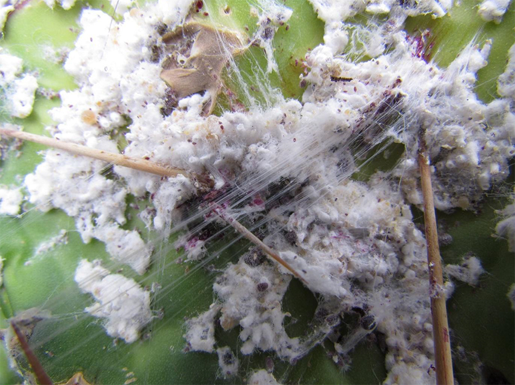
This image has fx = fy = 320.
Query: Give me the width of the white cottony wax mass at (114,300), please. Report lengths in centimetres.
Result: 0.6
Query: In the actual world, the brown stick at (257,242) is how far from the white cottony wax mass at (114,300)? Report lengths in centimetres.
Result: 1.8
